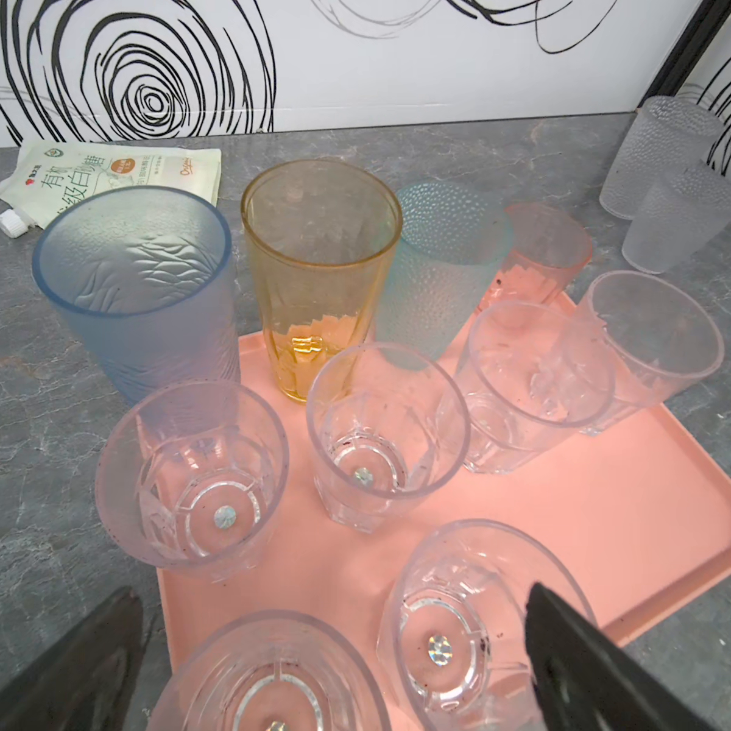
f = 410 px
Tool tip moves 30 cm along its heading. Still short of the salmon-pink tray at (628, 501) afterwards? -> No.
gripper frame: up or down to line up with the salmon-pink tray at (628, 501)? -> Move the gripper down.
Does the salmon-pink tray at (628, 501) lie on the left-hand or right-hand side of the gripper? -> Should be right.
